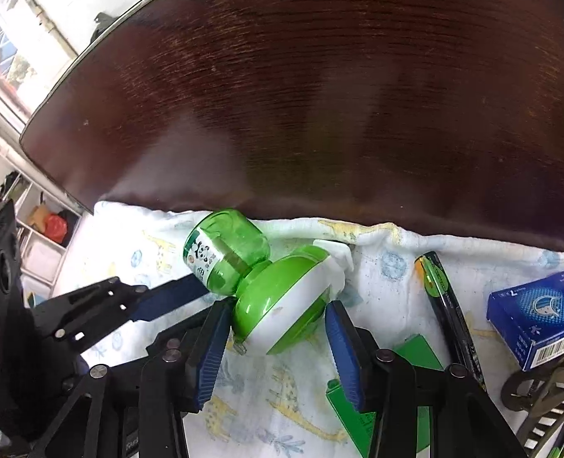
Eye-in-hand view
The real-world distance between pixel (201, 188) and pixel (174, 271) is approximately 85 mm.
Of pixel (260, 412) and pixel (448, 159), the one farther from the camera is pixel (260, 412).
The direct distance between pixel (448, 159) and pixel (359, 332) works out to 80 mm.
